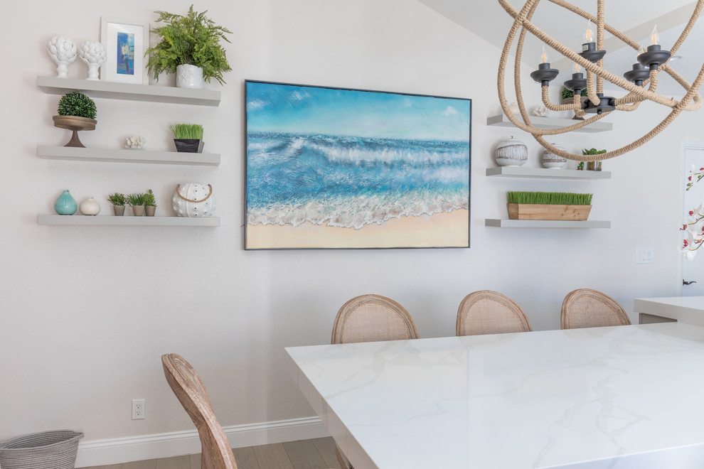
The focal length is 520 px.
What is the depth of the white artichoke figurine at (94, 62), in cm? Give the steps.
Endpoints: (92, 40), (92, 80)
Actual size: about 19.1 cm
Apparent size = 80 - 40 = 40 px
Depth = focal length * actual size / apparent size = 520 * 19.1 / 40 = 248.3 cm
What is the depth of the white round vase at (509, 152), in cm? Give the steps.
Endpoints: (495, 151), (528, 151)
Actual size: about 20.7 cm
Apparent size = 528 - 495 = 33 px
Depth = focal length * actual size / apparent size = 520 * 20.7 / 33 = 326.2 cm
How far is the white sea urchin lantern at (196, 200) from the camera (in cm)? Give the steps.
Endpoints: (171, 200), (214, 200)
Actual size: about 22.2 cm
Apparent size = 214 - 171 = 43 px
Depth = focal length * actual size / apparent size = 520 * 22.2 / 43 = 268.5 cm
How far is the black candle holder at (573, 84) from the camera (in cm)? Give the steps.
Endpoints: (566, 88), (582, 73)
Actual size: about 6.8 cm
Apparent size = sqrt((582 - 566)^2 + (88 - 73)^2) = 22 px
Depth = focal length * actual size / apparent size = 520 * 6.8 / 22 = 160.7 cm
